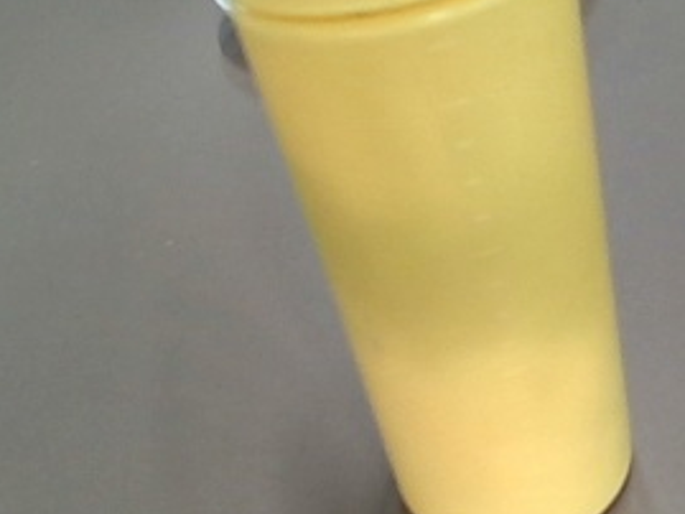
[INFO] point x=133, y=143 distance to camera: 46.3 centimeters.
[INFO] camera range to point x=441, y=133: 16.3 centimeters.
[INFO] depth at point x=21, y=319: 37.4 centimeters.
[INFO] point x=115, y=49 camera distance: 55.9 centimeters.
